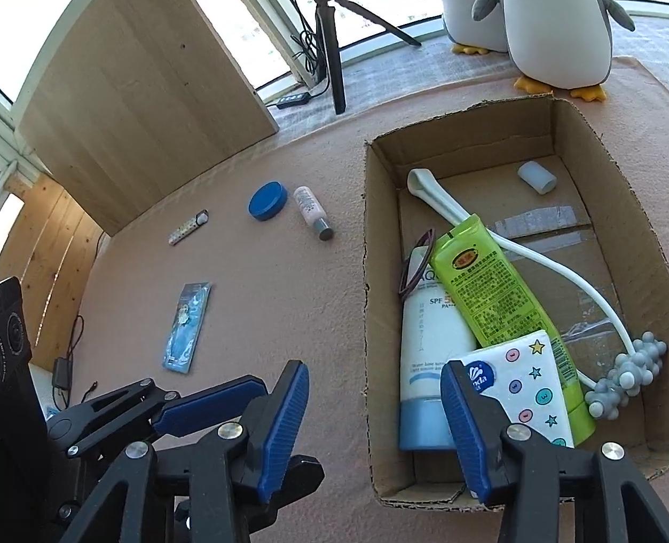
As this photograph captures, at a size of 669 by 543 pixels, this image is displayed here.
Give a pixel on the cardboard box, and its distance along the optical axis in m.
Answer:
[638,232], 0.128 m

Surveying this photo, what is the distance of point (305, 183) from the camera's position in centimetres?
37.4

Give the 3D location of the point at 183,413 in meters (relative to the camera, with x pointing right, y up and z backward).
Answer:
(-0.076, -0.068, -0.139)

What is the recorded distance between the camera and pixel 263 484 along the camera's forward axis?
63 millimetres

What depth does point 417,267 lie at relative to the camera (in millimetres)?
225

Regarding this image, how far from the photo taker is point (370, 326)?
183 millimetres

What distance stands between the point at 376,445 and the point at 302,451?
10.5cm

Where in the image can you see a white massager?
(623, 371)

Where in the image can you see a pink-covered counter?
[292, 318]

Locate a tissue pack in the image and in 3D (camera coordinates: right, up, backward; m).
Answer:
(529, 383), at (0.087, -0.051, -0.123)

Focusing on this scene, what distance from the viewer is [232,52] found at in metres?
0.490

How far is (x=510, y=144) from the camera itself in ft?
0.766

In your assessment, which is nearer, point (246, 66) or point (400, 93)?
point (400, 93)

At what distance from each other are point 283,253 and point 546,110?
0.919 ft

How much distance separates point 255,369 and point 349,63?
1.655 ft

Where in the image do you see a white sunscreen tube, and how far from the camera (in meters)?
(427,340), 0.186 meters

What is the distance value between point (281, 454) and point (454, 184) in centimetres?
25.5

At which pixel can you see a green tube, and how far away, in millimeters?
(500, 286), 174 millimeters

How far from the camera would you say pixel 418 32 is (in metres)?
0.429

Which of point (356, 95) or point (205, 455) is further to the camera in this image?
point (356, 95)

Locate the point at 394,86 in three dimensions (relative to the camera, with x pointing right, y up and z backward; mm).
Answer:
(76, 258, -399)

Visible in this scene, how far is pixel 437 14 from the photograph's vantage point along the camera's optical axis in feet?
1.382
